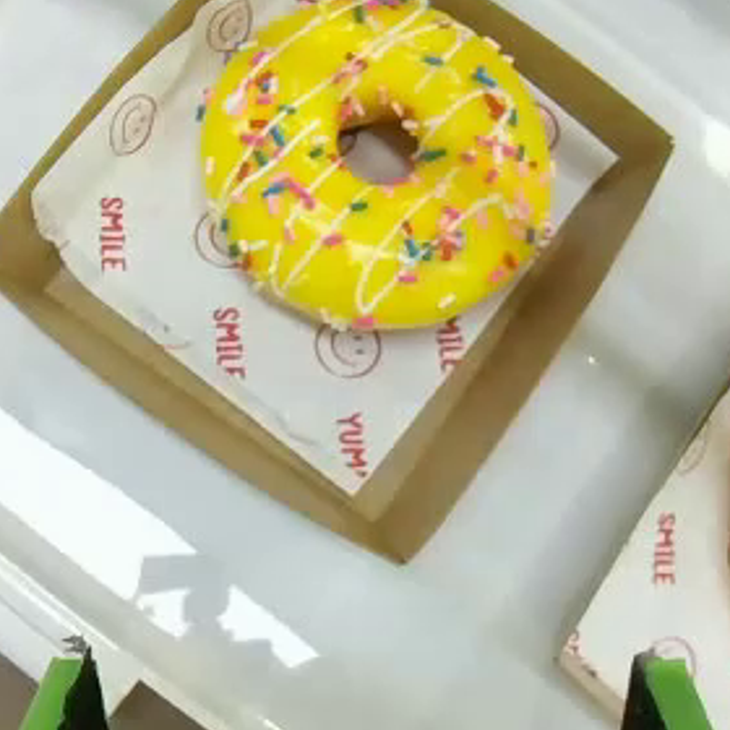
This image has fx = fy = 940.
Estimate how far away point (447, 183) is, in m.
0.23
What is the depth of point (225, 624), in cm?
23.9
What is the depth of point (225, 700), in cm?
23.1
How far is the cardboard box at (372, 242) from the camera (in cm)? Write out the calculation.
True size ≈ 13.6 cm
Opposite edges: (117, 66), (548, 364)
Size in the image = √((548 - 117)² + (364 - 66)²) = 524 px
Distance from the camera = focal length · true size / size in the image = 940 · 13.6 / 524 = 24.4 cm
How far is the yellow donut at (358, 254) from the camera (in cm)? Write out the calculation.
True size ≈ 8.9 cm
Opposite edges: (204, 160), (548, 160)
Size in the image = 548 - 204 = 344 px
Distance from the camera = focal length · true size / size in the image = 940 · 8.9 / 344 = 24.3 cm
